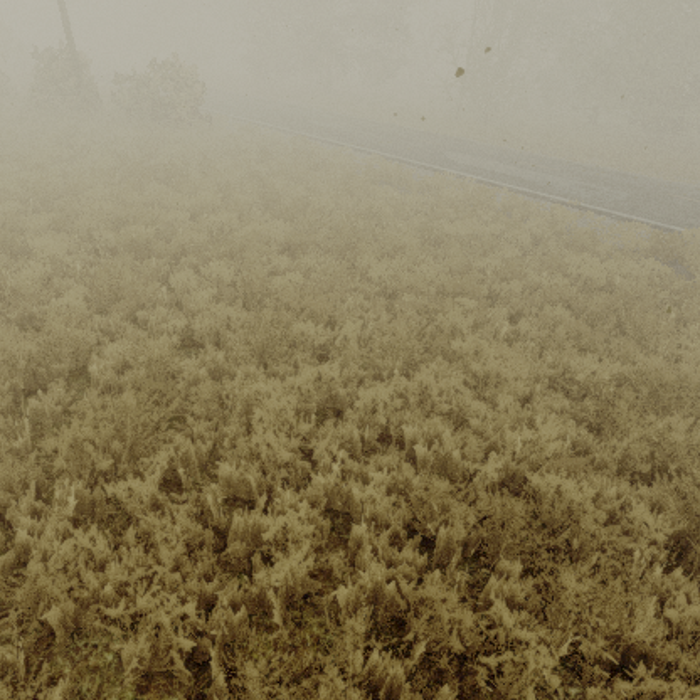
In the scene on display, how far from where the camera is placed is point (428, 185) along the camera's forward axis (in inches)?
606

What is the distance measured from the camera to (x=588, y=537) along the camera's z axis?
4784 millimetres

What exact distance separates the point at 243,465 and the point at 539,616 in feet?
8.52

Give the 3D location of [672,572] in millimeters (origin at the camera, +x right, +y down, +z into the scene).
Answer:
(2542, 1736, 4727)

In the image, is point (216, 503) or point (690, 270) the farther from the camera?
point (690, 270)

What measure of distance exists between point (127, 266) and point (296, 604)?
556cm

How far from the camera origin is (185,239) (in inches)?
367

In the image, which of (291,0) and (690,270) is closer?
(690,270)

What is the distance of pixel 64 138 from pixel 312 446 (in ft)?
50.3

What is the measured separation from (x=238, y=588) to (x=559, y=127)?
3382cm

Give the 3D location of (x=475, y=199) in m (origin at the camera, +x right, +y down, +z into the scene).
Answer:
(3.19, -3.91, 13.73)

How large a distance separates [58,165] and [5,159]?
1345mm

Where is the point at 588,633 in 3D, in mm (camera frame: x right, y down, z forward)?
(1574, 1866, 3982)

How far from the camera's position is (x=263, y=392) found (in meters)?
5.98

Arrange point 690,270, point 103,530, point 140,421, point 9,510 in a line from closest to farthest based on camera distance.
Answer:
point 9,510 → point 103,530 → point 140,421 → point 690,270

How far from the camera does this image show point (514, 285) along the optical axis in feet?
29.4

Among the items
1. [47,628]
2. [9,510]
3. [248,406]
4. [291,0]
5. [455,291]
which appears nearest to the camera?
[47,628]

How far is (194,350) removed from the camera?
714 centimetres

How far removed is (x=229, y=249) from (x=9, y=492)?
5.54 m

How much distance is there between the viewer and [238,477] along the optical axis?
198 inches

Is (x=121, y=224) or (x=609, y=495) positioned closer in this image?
(x=609, y=495)

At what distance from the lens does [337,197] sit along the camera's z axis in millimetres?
13520
